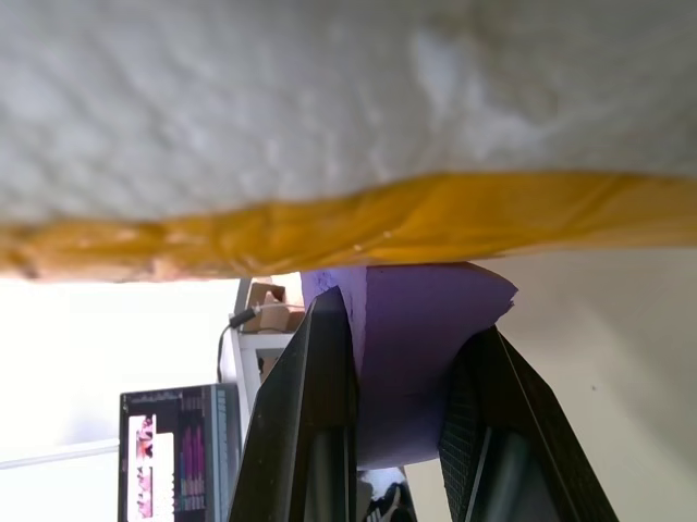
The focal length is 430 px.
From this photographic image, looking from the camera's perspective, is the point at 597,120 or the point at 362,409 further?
the point at 362,409

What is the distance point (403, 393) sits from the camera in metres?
0.072

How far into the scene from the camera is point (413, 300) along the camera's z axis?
0.205 ft

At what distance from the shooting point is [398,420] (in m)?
0.076

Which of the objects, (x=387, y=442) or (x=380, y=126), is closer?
(x=380, y=126)

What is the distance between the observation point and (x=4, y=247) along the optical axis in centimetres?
5.1

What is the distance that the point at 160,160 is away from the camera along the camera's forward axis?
0.049 metres

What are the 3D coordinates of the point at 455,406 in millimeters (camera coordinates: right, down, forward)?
(18, 24, 71)

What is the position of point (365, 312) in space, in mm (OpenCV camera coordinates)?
(2, 7, 62)

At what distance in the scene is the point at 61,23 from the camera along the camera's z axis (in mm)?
40

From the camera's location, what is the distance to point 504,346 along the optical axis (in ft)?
0.228

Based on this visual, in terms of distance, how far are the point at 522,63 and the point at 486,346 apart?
4.2 cm

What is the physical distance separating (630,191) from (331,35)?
45 mm

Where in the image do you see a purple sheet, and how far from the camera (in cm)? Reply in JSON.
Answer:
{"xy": [408, 360], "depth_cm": 6.9}

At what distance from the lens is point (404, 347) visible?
0.220ft

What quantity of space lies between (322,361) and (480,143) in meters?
0.038

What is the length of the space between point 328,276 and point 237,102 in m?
0.046
